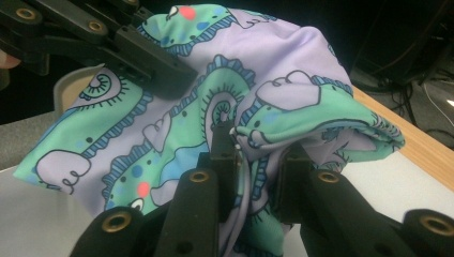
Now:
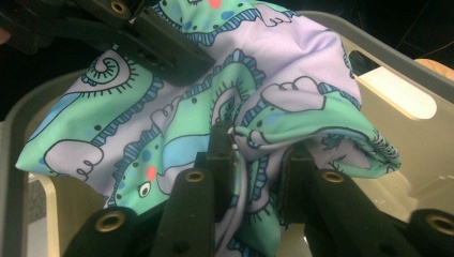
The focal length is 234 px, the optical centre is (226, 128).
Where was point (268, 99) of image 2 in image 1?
moved
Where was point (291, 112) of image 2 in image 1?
moved
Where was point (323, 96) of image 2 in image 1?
moved
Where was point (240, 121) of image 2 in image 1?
moved
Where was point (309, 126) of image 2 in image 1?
moved
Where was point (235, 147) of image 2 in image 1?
moved
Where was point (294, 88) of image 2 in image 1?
moved
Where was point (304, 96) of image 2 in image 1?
moved
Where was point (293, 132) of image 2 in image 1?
moved
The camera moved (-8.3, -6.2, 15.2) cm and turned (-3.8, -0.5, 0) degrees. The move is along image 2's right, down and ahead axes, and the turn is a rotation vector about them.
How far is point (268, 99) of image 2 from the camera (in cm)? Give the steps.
Same point in image 1: it moved, so can't triangulate
Estimated depth ~ 8.3 cm
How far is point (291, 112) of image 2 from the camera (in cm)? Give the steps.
Same point in image 1: it moved, so can't triangulate
Estimated depth ~ 8.0 cm
